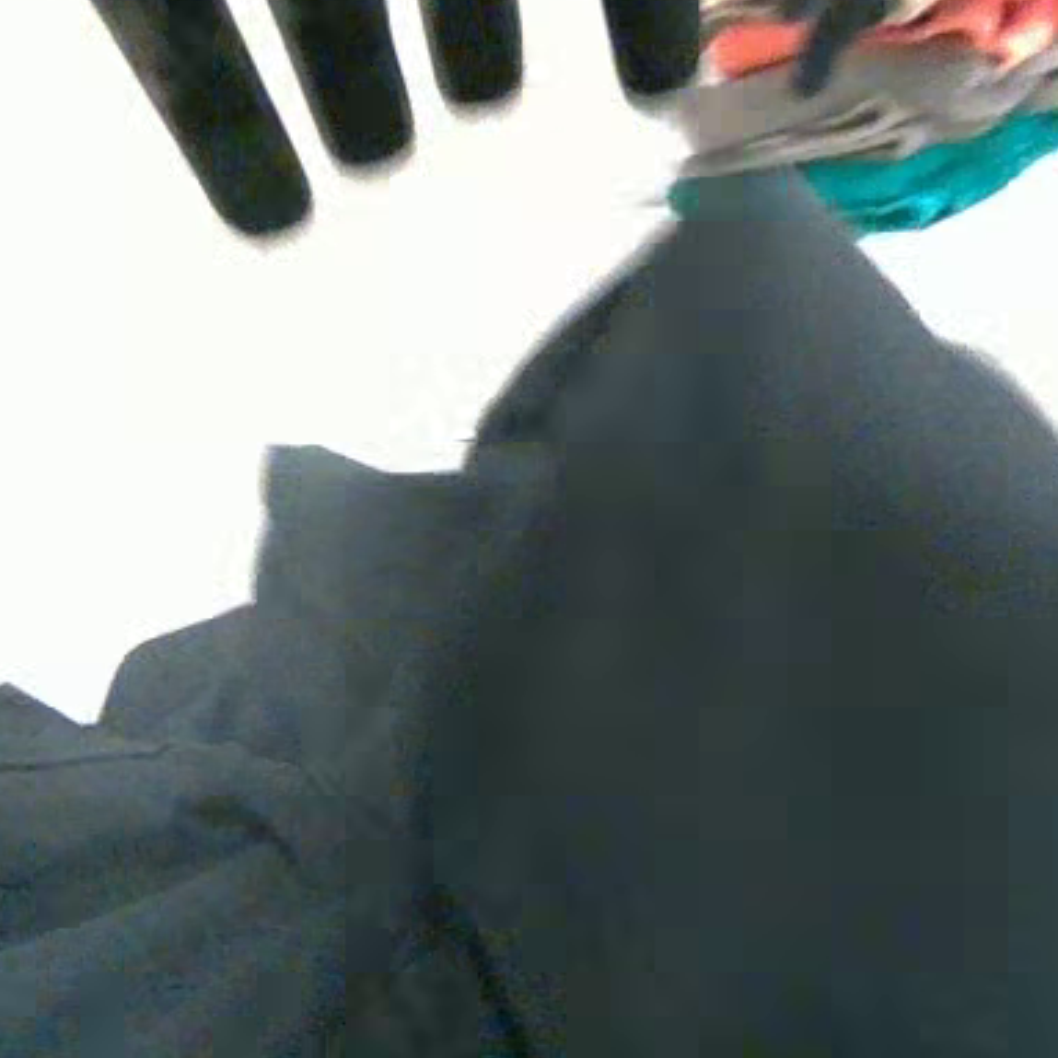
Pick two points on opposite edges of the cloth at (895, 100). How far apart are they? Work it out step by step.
Actual size ≈ 5.2 cm
Opposite edges: (891, 50), (900, 155)
Size in pixels = √((900 - 891)² + (155 - 50)²) = 105 px
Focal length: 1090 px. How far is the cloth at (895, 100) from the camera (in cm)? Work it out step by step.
Distance from the camera = focal length · actual size / size in pixels = 1090 · 5.2 / 105 = 54.0 cm
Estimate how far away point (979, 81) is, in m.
0.533
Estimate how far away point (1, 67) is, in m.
0.606
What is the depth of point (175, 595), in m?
0.454
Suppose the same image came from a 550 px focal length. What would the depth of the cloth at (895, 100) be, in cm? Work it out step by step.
Distance from the camera = focal length · actual size / size in pixels = 550 · 5.2 / 105 = 27.2 cm
